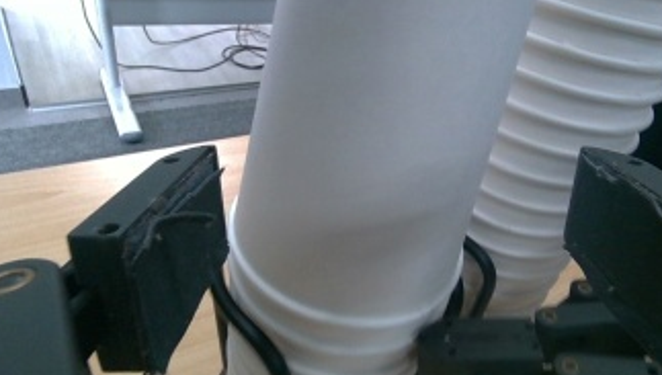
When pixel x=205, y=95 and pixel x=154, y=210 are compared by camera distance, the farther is pixel x=205, y=95.
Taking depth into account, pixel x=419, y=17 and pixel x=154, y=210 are 6.6 centimeters apart.
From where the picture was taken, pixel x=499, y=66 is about 10.8 centimeters away.
